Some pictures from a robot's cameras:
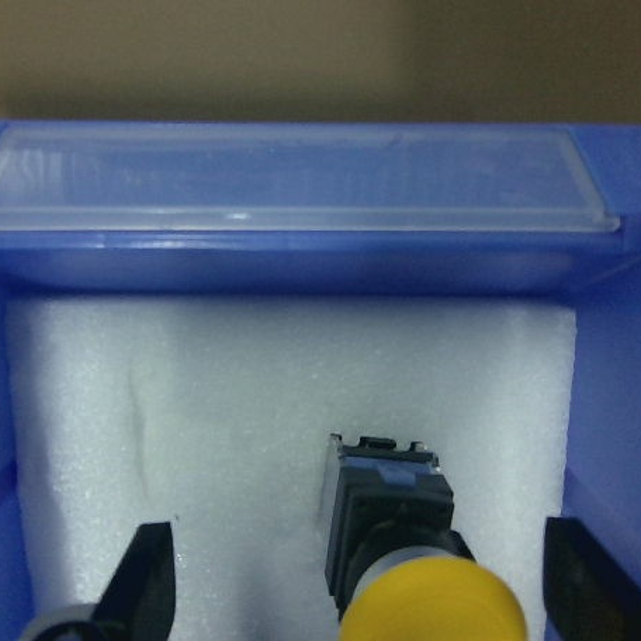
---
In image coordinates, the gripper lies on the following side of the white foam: right.
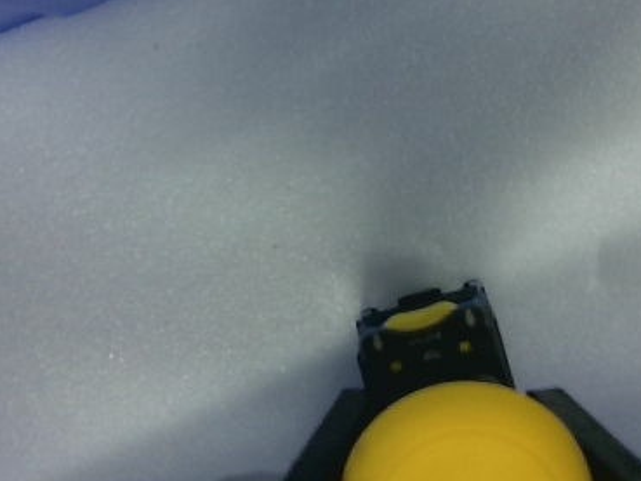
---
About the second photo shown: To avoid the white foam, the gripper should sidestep left.
